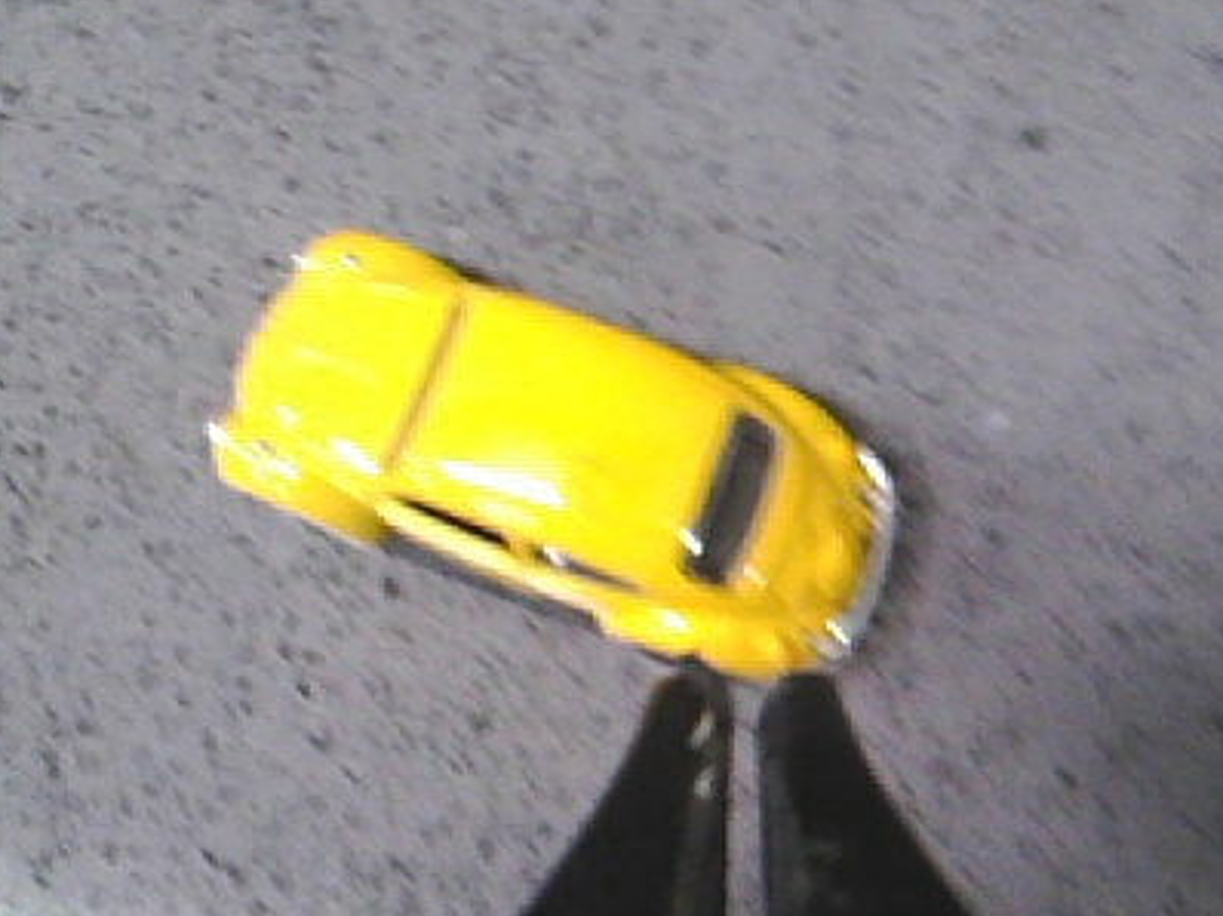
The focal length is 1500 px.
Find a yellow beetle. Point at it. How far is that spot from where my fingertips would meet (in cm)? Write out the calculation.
Where the fingertips would meet: pixel (739, 782), depth ≈ 11.7 cm
Yellow beetle: pixel (674, 496), depth ≈ 22.2 cm
Ahead = object depth - fingertip depth = 22.2 - 11.7 = 10.5 cm
Right of the fingertips ≈ -0.9 cm
Down from the fingertips ≈ -1.4 cm
Total distance = √(ahead² + right² + down²) = √(10.5² + (-0.9)² + (-1.4)²) = 10.6 cm
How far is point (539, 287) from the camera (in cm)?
27.1
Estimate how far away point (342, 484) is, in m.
0.235
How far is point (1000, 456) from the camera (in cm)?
25.7
